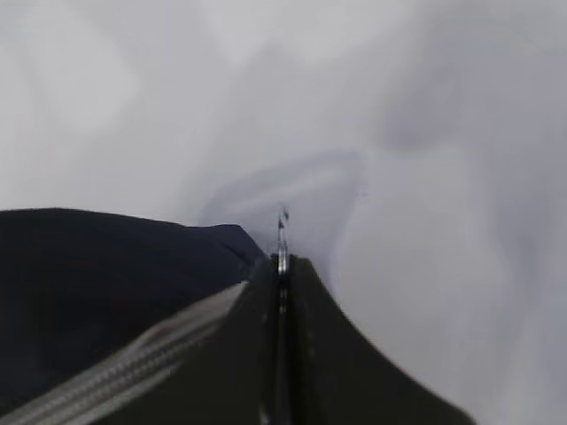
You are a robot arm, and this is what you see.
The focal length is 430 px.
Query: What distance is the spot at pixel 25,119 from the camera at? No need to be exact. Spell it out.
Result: thirty-eight centimetres
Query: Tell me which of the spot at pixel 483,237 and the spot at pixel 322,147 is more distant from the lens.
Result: the spot at pixel 322,147
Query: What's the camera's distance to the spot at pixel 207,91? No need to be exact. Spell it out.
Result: thirty-five centimetres
